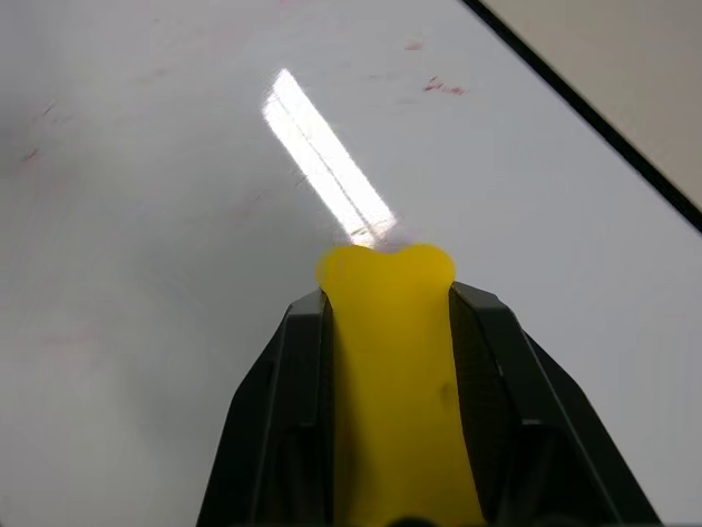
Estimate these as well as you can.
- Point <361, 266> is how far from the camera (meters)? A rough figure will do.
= 0.10
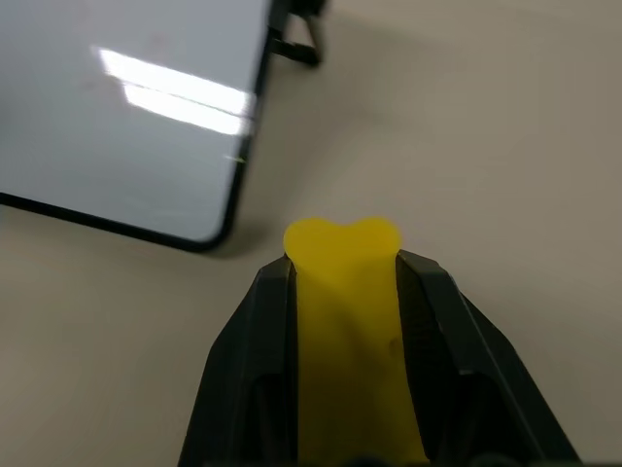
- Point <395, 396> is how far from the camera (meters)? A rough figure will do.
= 0.09
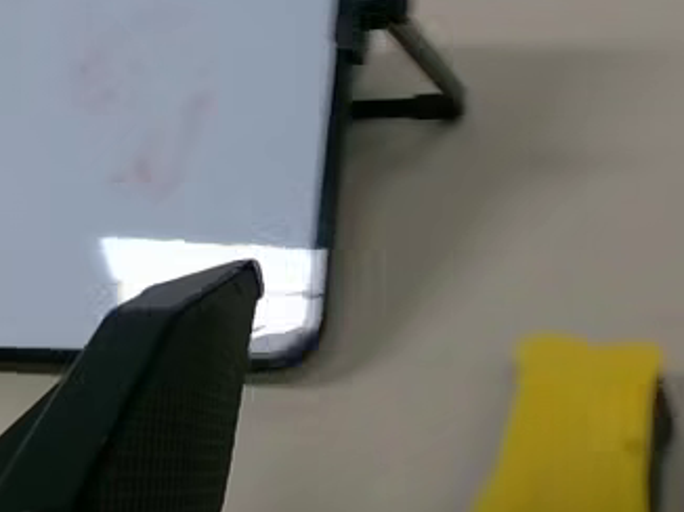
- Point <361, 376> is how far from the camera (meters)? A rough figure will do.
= 0.21
